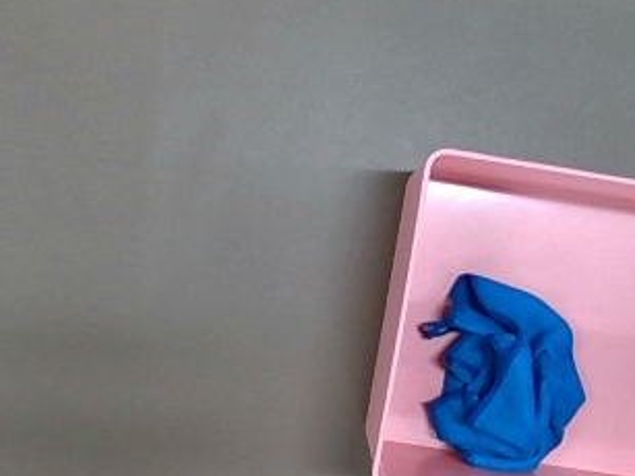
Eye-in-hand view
To slide the blue wad away from the centre of the photo, which side of it should you push on, right or left? -> Left
Would it be wrong to say the blue wad is in the left half of the picture? -> Yes
